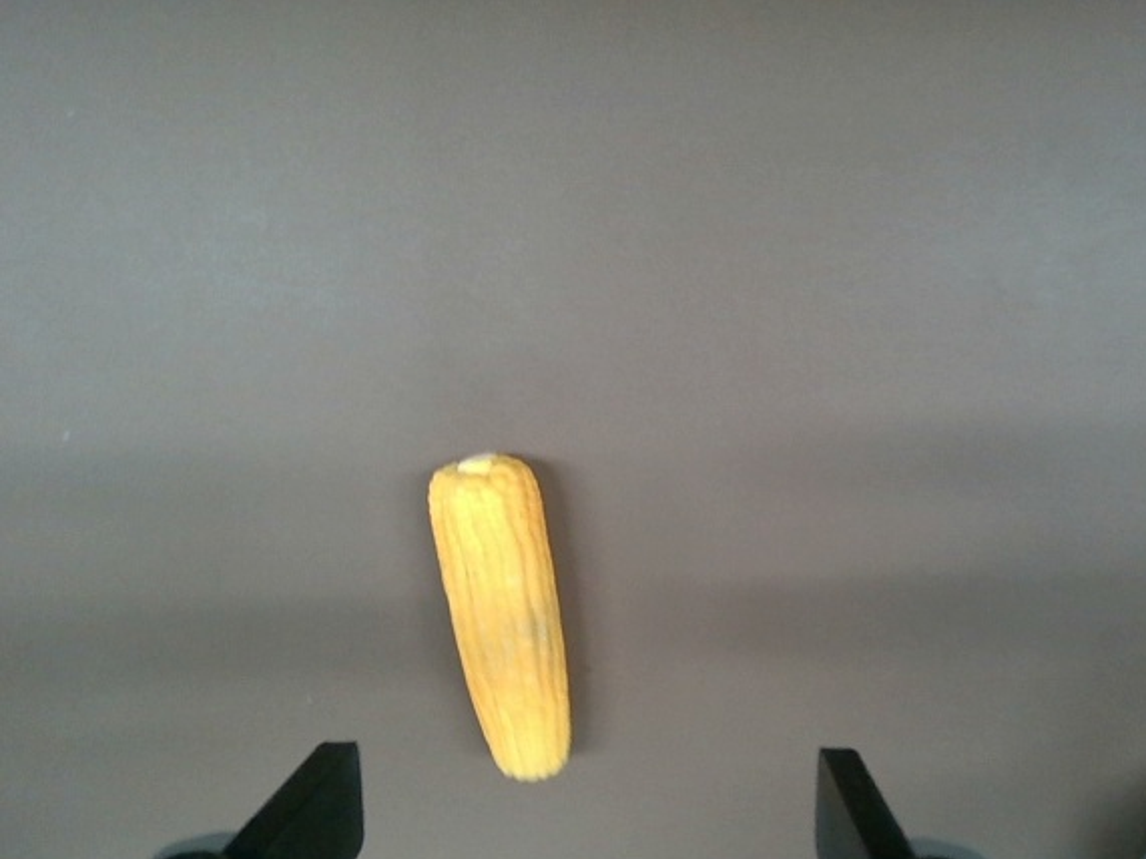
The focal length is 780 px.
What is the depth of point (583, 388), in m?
0.366
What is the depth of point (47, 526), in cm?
38.1
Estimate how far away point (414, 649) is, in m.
0.392
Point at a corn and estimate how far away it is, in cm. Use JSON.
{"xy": [484, 498], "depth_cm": 33.2}
